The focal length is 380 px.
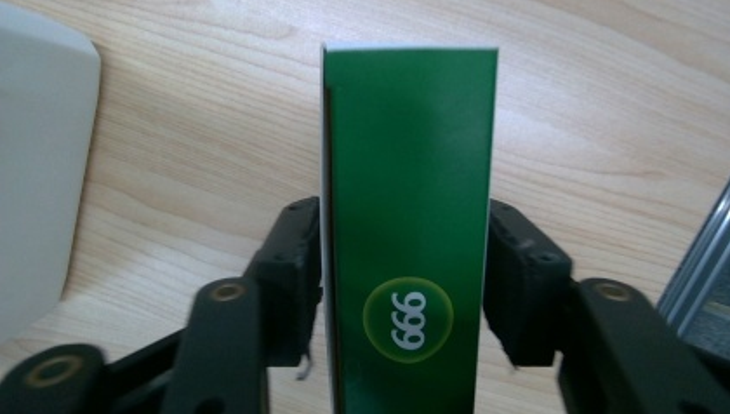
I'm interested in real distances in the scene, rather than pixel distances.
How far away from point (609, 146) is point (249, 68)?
194 mm

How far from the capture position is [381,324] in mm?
75

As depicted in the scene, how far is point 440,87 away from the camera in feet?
0.208

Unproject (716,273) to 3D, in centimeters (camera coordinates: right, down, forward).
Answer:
(20.0, 3.8, 21.3)

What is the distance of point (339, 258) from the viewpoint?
0.234 ft

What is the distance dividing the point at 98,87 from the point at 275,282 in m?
0.179

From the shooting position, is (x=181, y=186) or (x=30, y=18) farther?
(x=181, y=186)

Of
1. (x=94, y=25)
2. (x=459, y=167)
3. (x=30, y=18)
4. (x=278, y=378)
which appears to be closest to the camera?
(x=459, y=167)

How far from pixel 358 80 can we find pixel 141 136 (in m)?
0.181

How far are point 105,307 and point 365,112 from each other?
23.1 cm

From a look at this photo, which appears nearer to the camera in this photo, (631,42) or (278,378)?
(631,42)

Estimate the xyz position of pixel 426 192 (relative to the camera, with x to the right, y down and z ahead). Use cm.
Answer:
(1.1, -0.3, 6.8)

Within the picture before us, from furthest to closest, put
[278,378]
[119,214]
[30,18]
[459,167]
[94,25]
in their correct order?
[278,378] → [119,214] → [94,25] → [30,18] → [459,167]

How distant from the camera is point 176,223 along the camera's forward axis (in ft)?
0.690

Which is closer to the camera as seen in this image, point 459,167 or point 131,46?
point 459,167

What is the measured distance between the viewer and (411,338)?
7.6 centimetres

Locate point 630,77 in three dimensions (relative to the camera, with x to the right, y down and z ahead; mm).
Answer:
(137, -67, 194)

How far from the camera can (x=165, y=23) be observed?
0.188 metres

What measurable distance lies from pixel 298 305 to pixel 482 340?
0.599ft

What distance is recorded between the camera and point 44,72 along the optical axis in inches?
6.10

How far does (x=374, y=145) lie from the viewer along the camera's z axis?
6.6 centimetres

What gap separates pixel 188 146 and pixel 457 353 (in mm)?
179

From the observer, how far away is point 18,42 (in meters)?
0.140
